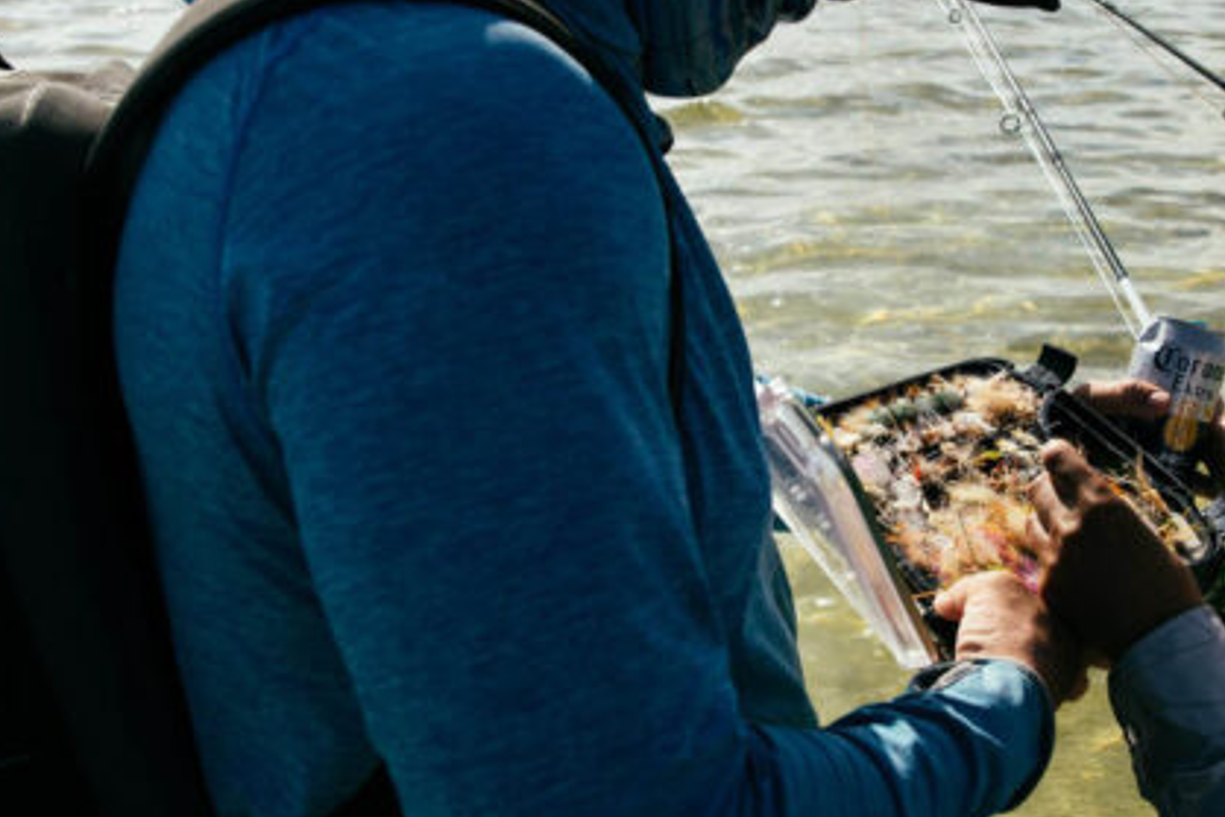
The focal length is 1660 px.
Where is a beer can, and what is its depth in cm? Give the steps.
Location: (1182, 376)
Endpoints: (1173, 320), (1191, 452)
Size in pixels = √((1191 − 1173)² + (452 − 320)²) = 133 px
True size ≈ 10.3 cm
Depth = focal length × true size ÷ size in pixels = 1660 × 10.3 ÷ 133 = 128.6 cm
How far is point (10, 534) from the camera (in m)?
0.566
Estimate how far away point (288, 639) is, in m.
0.591
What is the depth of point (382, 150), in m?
0.520
